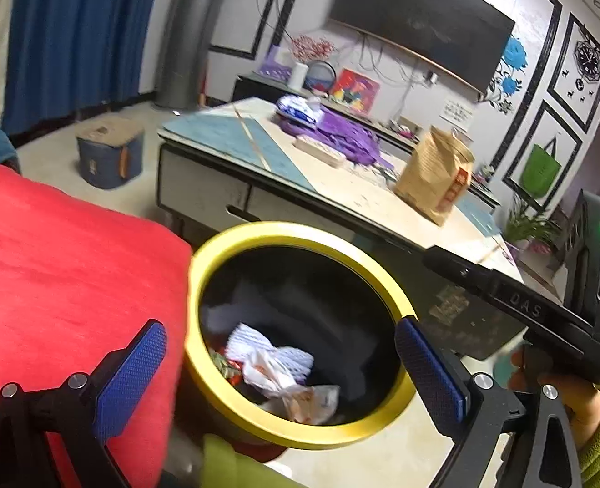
Distance between the bin near (233, 241) and the red cushion near (64, 285) please
200 millimeters.

Which is the closer of the two, the bin near (233, 241) or pixel (241, 470)?
Pixel (241, 470).

Camera-to-red cushion near (64, 285) range?
125 millimeters.

How far apart are pixel (241, 470) and pixel (57, 234) in real space, point to point?
256 millimeters.

